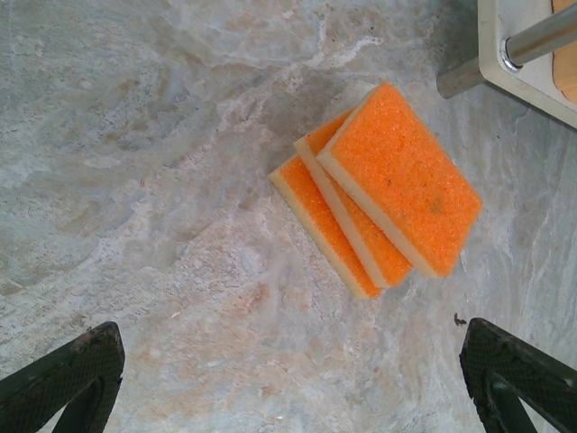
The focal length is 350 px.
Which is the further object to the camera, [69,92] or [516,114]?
[516,114]

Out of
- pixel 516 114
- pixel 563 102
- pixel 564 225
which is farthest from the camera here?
pixel 564 225

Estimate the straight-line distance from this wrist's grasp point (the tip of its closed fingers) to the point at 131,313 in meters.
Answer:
0.134

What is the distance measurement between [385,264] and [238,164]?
118 mm

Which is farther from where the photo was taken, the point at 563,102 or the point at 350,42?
the point at 563,102

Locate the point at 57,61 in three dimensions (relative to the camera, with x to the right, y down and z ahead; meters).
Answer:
(-0.125, -0.085, 0.190)

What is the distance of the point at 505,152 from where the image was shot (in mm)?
389

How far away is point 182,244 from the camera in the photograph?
212 mm

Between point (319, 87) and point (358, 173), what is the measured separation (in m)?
0.105

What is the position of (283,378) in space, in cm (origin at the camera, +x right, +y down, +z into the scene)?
(-0.3, 10.6, 23.4)

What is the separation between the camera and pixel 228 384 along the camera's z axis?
21.6 centimetres

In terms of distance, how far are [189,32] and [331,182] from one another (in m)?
0.134

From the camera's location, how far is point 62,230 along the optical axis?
0.183 meters

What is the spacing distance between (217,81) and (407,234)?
15.8 centimetres

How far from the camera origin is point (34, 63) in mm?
185

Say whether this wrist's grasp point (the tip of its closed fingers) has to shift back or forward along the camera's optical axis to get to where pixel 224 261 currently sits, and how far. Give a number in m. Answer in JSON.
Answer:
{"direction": "forward", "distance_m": 0.128}

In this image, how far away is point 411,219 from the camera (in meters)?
0.217

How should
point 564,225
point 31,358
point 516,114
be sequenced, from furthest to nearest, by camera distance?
1. point 564,225
2. point 516,114
3. point 31,358

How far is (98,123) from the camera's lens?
197 mm

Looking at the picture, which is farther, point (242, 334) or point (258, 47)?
point (258, 47)

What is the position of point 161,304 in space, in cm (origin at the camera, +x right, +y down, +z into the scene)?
(-7.2, 5.0, 20.3)

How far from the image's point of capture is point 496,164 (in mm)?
378

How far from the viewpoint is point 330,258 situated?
0.845 ft

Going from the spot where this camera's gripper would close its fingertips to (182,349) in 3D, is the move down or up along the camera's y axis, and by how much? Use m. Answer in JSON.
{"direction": "down", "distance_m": 0.044}

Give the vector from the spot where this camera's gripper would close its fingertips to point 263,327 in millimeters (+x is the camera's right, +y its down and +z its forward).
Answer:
(-17, 38, 136)

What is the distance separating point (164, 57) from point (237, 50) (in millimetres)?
51

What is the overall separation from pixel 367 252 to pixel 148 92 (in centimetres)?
17.0
